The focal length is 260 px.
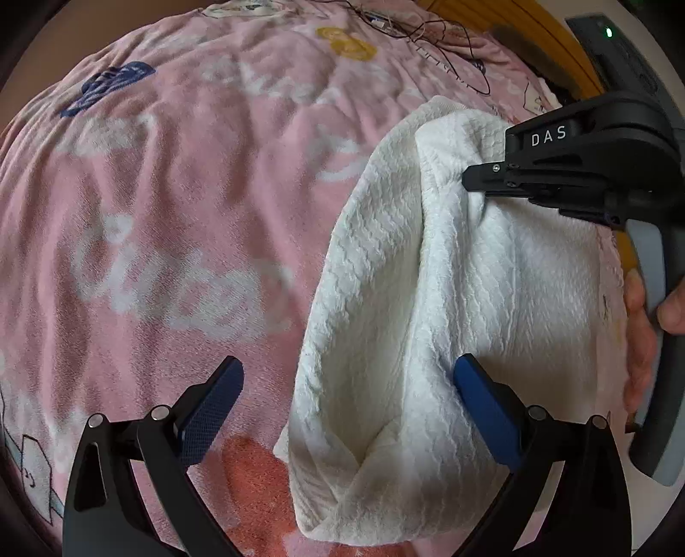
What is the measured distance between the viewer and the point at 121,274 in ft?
0.353

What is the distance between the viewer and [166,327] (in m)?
0.113

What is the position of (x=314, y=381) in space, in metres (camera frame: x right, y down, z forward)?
(-0.011, 0.036, 0.089)

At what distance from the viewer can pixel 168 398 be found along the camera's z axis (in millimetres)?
102

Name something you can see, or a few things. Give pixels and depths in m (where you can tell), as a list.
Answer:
- white textured knit garment [428, 300]
- pink patterned blanket [171, 193]: 0.132 m

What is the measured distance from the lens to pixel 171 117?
0.145 metres

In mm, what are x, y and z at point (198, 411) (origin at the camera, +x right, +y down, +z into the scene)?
(-47, 42, 66)

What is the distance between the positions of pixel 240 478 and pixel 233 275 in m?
0.115

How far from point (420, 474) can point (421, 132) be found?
0.207 meters

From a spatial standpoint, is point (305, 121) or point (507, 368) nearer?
point (507, 368)

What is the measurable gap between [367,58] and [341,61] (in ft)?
0.249

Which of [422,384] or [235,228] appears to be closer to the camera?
[422,384]

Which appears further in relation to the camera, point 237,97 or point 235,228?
point 237,97

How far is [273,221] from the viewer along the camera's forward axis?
0.155 meters

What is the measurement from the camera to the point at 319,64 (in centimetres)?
24.2

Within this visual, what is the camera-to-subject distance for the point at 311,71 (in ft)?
0.757

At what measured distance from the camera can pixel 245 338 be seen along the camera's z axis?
12.9 cm

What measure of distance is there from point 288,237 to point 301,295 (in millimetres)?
37
